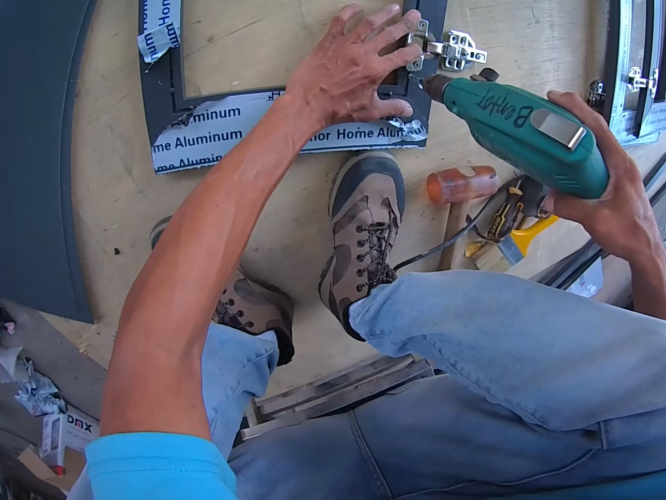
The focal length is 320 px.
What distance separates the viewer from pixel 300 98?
0.888 ft

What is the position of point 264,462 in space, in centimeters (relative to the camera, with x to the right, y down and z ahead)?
(-8.4, 22.3, 27.7)

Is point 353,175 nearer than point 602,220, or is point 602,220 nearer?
point 602,220

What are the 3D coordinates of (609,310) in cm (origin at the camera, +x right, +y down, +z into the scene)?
(19.4, 4.7, 16.0)

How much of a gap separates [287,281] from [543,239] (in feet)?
1.763

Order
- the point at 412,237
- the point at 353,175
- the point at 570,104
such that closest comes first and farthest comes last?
the point at 570,104 < the point at 353,175 < the point at 412,237

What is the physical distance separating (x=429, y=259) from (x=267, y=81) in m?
0.381

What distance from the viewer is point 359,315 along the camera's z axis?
0.361m

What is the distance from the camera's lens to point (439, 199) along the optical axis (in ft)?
1.289

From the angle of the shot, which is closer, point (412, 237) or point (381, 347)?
point (381, 347)

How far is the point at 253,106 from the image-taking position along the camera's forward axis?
11.81 inches

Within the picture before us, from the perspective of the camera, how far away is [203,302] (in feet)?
0.576

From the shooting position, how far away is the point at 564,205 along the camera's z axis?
0.194 m

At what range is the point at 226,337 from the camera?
13.94 inches

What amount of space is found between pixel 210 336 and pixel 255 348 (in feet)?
0.183

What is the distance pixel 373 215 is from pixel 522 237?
0.332 metres

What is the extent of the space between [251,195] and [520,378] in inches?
9.50

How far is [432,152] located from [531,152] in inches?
9.34

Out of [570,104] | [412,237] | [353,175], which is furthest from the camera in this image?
[412,237]

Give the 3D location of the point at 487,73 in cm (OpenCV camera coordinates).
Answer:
(12.6, -15.2, 21.6)

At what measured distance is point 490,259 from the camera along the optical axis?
1.745 ft

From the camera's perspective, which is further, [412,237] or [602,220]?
[412,237]

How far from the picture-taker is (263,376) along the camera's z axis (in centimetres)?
36.5
